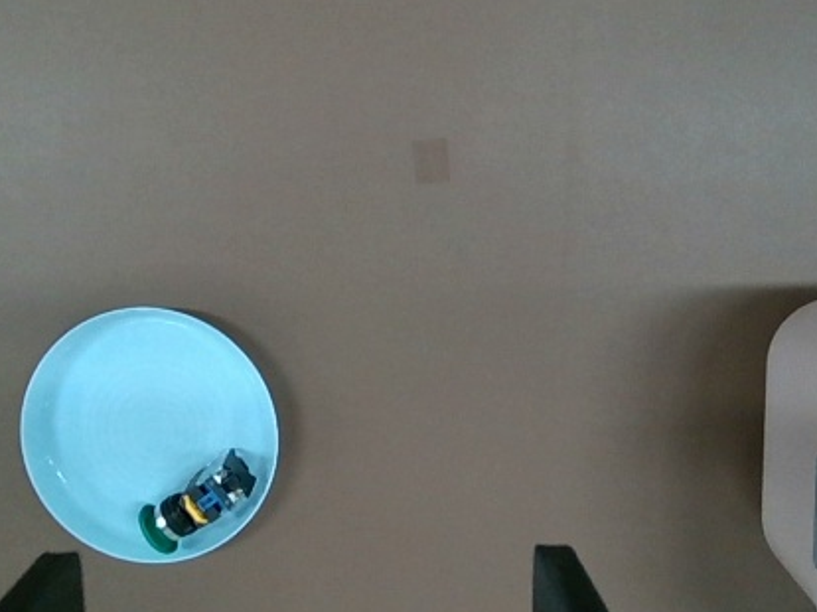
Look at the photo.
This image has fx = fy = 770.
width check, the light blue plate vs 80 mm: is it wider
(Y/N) Y
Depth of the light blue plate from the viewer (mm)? 552
